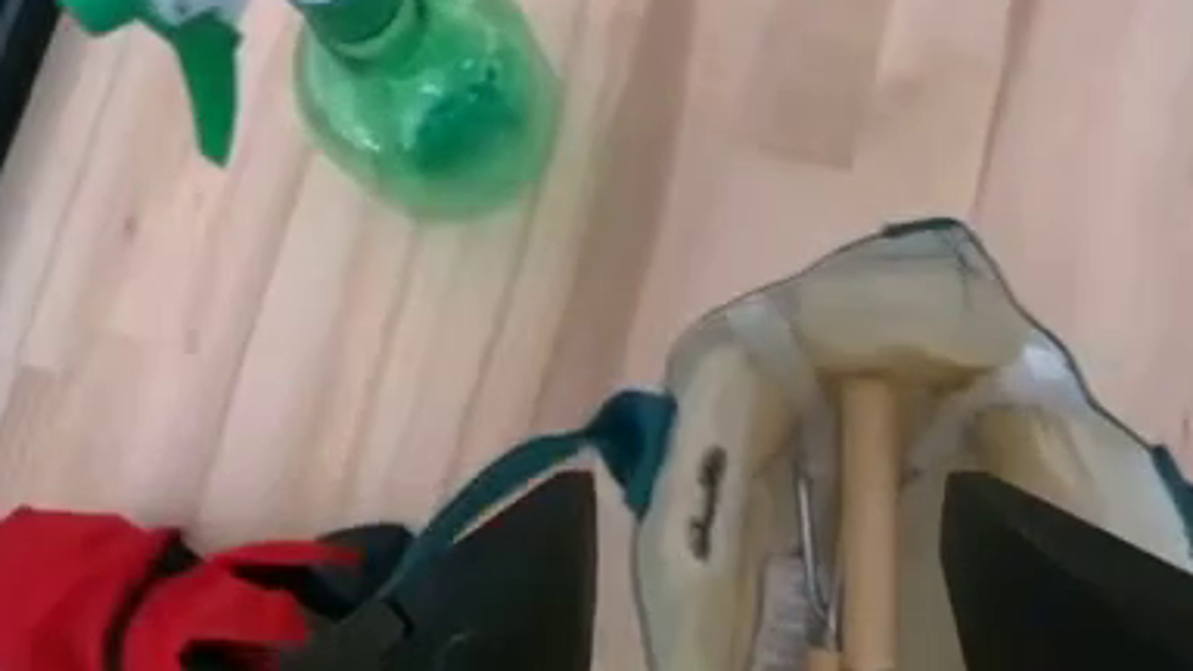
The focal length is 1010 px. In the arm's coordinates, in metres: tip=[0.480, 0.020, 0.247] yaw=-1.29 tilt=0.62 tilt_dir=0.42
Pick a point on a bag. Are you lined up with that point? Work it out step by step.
Bag: pixel (902, 312)
Where the gripper would land if lowered straight down: (791, 592)
Gap right in the picture ≈ 0.030 m
Gap up in the picture ≈ 0.063 m
Picture right, in the arm's axes = (cos(yaw), sin(yaw)) = (cos(-1.29), sin(-1.29)) = (0.277, -0.961)
Picture up, in the arm's axes = (-sin(yaw), cos(yaw)) = (0.961, 0.277)
Move = gap right * picture right + gap up * picture up = 0.030 * (0.277, -0.961) + 0.063 * (0.961, 0.277) = (0.069, -0.011) m
Target = tip + move = (0.480, 0.020) + (0.069, -0.011) = (0.549, 0.009) m
Length of the move = sqrt(0.069^2 + (-0.011)^2) = 0.070 m
Lined up (within 0.02 m)? 0.070 >= 0.02, so no
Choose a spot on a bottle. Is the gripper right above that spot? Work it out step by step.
Bottle: pixel (424, 79)
Where the gripper would land if lowered straight down: (791, 592)
Gap right in the picture ≈ -0.112 m
Gap up in the picture ≈ 0.159 m
Picture right, in the arm's axes = (cos(yaw), sin(yaw)) = (cos(-1.29), sin(-1.29)) = (0.277, -0.961)
Picture up, in the arm's axes = (-sin(yaw), cos(yaw)) = (0.961, 0.277)
Move = gap right * picture right + gap up * picture up = -0.112 * (0.277, -0.961) + 0.159 * (0.961, 0.277) = (0.122, 0.152) m
Target = tip + move = (0.480, 0.020) + (0.122, 0.152) = (0.602, 0.172) m
Length of the move = sqrt(0.122^2 + 0.152^2) = 0.195 m
Lined up (within 0.02 m)? 0.195 >= 0.02, so no
